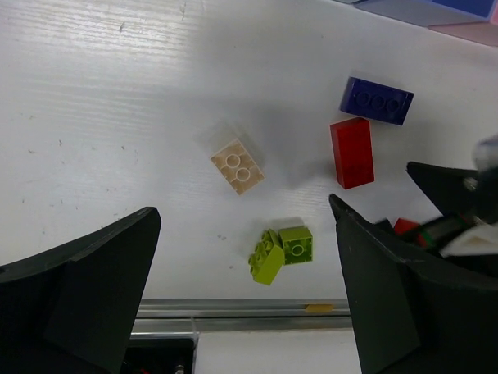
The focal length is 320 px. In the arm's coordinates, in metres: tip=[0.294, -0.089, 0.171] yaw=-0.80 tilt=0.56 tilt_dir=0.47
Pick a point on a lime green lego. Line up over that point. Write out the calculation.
Lime green lego: at (279, 253)
Spot straight below the gripper: (220, 138)
Offset right in the image ≈ 0.053 m
Offset up in the image ≈ -0.110 m
Image right, in the arm's axes = (cos(yaw), sin(yaw)) = (cos(-0.80), sin(-0.80)) = (0.697, -0.717)
Image up, in the arm's axes = (-sin(yaw), cos(yaw)) = (0.717, 0.697)
Move = offset right * image right + offset up * image up = 0.053 * (0.697, -0.717) + (-0.110) * (0.717, 0.697) = (-0.042, -0.115) m
New position = tip + move = (0.294, -0.089) + (-0.042, -0.115) = (0.252, -0.204) m
Distance to move = sqrt((-0.042)^2 + (-0.115)^2) = 0.122 m
Lined up before the move (within 0.02 m)? 0.122 >= 0.02, so no
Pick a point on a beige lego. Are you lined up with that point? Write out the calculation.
Beige lego: at (237, 166)
Spot straight below the gripper: (220, 138)
Offset right in the image ≈ 0.014 m
Offset up in the image ≈ -0.021 m
Image right, in the arm's axes = (cos(yaw), sin(yaw)) = (cos(-0.80), sin(-0.80)) = (0.697, -0.717)
Image up, in the arm's axes = (-sin(yaw), cos(yaw)) = (0.717, 0.697)
Move = offset right * image right + offset up * image up = 0.014 * (0.697, -0.717) + (-0.021) * (0.717, 0.697) = (-0.005, -0.025) m
New position = tip + move = (0.294, -0.089) + (-0.005, -0.025) = (0.289, -0.114) m
Distance to move = sqrt((-0.005)^2 + (-0.025)^2) = 0.025 m
Lined up (within 0.02 m)? 0.025 >= 0.02, so no
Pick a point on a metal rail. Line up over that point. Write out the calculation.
Metal rail: at (241, 312)
Spot straight below the gripper: (220, 138)
Offset right in the image ≈ 0.019 m
Offset up in the image ≈ -0.216 m
Image right, in the arm's axes = (cos(yaw), sin(yaw)) = (cos(-0.80), sin(-0.80)) = (0.697, -0.717)
Image up, in the arm's axes = (-sin(yaw), cos(yaw)) = (0.717, 0.697)
Move = offset right * image right + offset up * image up = 0.019 * (0.697, -0.717) + (-0.216) * (0.717, 0.697) = (-0.142, -0.164) m
New position = tip + move = (0.294, -0.089) + (-0.142, -0.164) = (0.152, -0.253) m
Distance to move = sqrt((-0.142)^2 + (-0.164)^2) = 0.217 m
Lined up before the move (within 0.02 m)? 0.217 >= 0.02, so no
